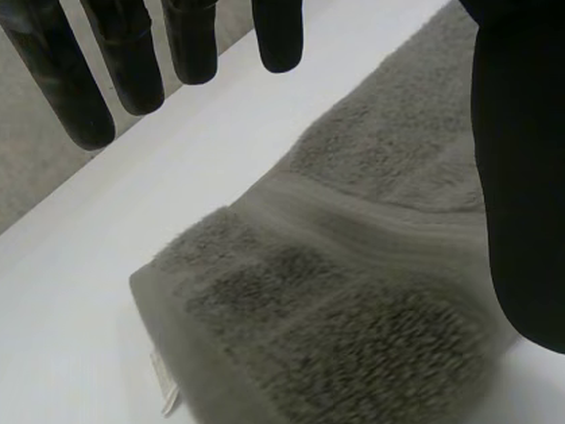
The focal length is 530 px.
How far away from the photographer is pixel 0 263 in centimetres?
53.5

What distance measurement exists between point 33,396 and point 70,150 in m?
0.412

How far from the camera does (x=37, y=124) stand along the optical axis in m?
0.626

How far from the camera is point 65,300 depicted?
37.0cm

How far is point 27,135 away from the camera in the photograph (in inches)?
24.58

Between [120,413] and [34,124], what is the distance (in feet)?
1.601

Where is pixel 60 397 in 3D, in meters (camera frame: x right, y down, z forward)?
(-0.118, 0.099, 0.275)

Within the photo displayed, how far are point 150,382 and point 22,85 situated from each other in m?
0.493

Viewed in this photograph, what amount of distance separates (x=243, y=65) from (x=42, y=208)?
11.13 inches

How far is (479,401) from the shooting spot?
147 mm

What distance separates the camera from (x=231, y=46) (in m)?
0.707

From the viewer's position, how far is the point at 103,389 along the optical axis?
0.839 ft

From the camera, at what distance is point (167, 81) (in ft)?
2.218

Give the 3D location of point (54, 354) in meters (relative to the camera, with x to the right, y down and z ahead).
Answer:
(-0.138, 0.086, 0.316)

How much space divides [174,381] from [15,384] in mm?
155

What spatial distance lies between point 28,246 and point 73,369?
0.901 ft

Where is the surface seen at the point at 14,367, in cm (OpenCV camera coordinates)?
(-17.3, 10.1, 33.6)

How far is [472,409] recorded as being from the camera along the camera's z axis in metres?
0.146
